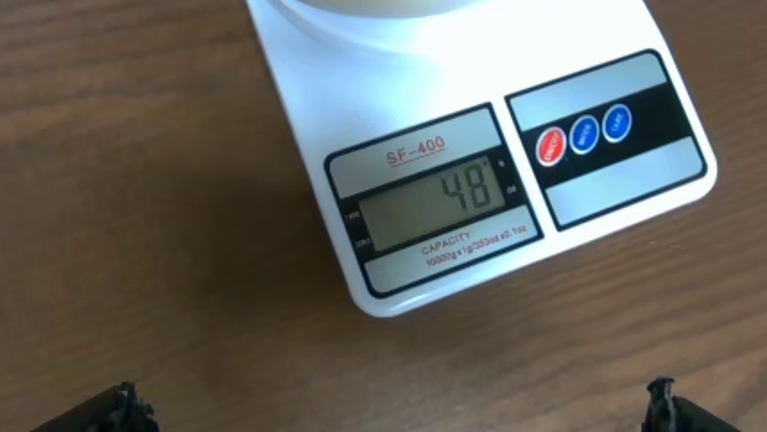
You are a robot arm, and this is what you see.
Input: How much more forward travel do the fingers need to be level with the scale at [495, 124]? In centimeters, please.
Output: ~14.5 cm
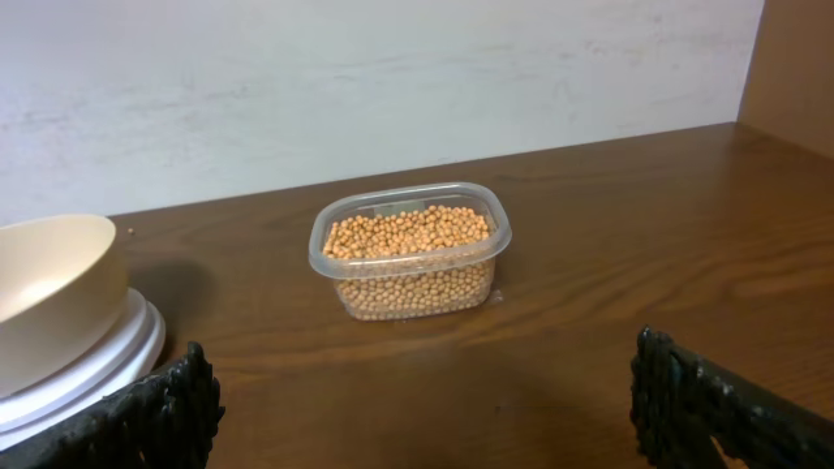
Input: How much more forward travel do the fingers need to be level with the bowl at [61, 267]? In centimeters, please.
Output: ~24.5 cm
